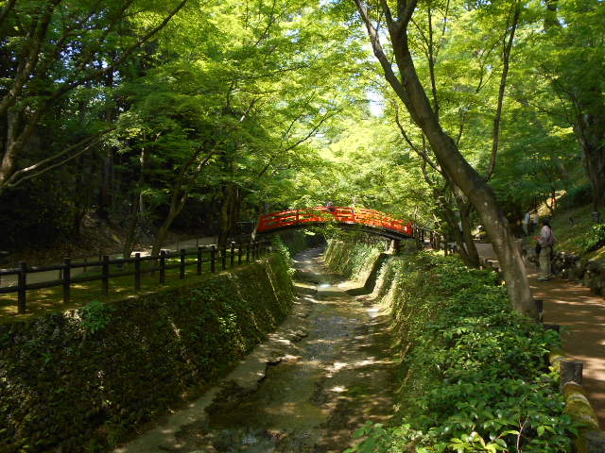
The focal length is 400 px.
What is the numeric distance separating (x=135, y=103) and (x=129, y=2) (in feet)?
14.2

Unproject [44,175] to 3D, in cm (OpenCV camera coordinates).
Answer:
(-1017, -203, 1580)

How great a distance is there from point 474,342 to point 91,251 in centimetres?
1745

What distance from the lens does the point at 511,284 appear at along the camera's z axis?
6.27 meters

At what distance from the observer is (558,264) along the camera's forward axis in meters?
13.5

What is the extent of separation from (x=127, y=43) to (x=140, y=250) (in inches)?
530

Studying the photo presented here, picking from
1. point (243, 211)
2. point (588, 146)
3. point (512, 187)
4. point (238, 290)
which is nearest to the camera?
point (238, 290)

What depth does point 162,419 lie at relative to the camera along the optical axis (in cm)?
771

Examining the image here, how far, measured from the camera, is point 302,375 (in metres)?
10.8

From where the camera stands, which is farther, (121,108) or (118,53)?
(121,108)

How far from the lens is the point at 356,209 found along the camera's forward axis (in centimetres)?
2316

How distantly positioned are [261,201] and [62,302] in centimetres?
1429

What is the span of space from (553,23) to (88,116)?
1631 centimetres

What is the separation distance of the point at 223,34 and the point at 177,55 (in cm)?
417

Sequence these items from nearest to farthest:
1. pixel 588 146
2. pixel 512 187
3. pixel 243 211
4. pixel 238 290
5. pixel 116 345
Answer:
1. pixel 116 345
2. pixel 238 290
3. pixel 588 146
4. pixel 512 187
5. pixel 243 211

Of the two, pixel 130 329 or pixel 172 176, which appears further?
pixel 172 176

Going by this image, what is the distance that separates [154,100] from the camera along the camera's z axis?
9820 mm

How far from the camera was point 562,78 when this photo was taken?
15.5 m

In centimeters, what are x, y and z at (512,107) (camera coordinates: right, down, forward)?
(802, -456, 1526)

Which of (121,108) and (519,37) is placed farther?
(121,108)

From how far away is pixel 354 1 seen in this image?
27.1 feet

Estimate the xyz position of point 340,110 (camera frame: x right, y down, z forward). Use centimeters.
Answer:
(170, -514, 1778)

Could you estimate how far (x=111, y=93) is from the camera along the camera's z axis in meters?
10.6
